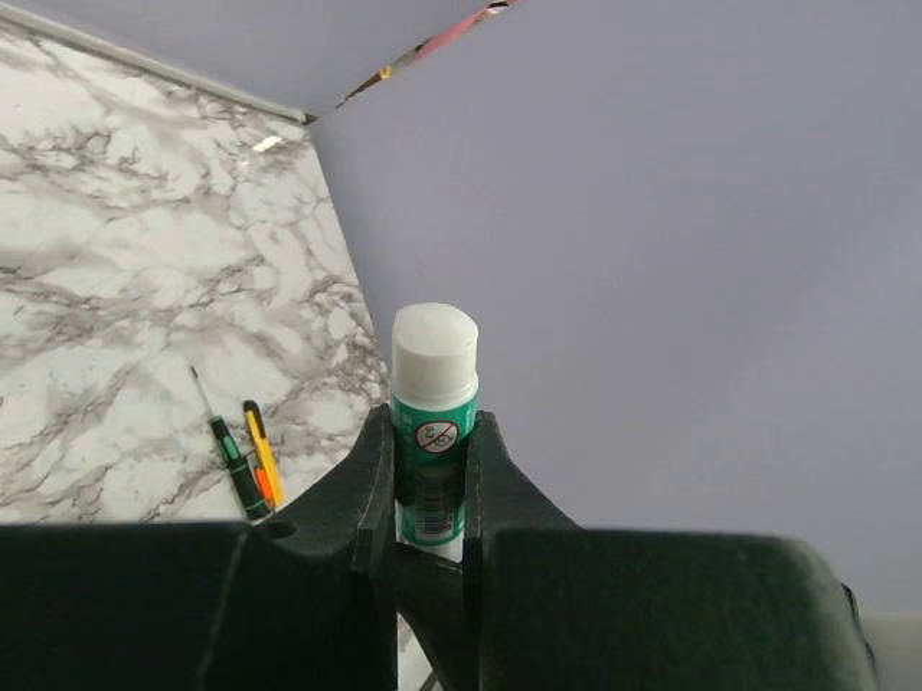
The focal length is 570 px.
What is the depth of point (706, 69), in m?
0.612
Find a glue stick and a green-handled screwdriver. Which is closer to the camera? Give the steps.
Glue stick: pixel (434, 367), depth ≈ 11.4 cm
Green-handled screwdriver: pixel (248, 493), depth ≈ 49.6 cm
Depths: 11.4 < 49.6
Closer: glue stick
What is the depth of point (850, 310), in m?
0.586
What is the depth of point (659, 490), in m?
0.690
